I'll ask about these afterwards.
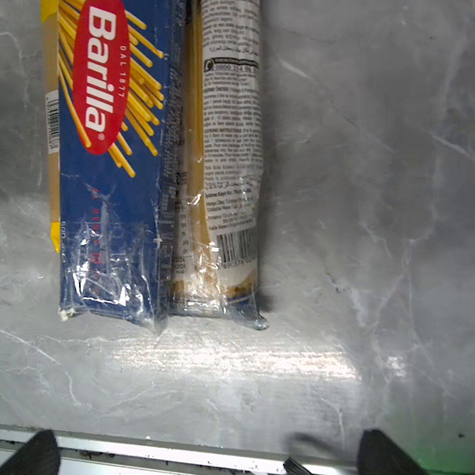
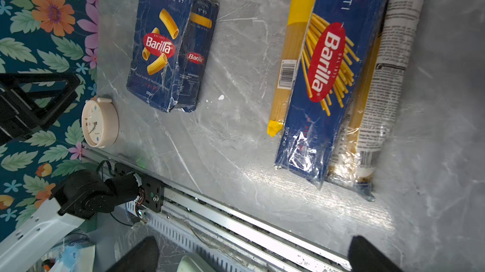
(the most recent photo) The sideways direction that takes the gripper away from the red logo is left.
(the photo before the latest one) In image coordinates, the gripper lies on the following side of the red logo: right.
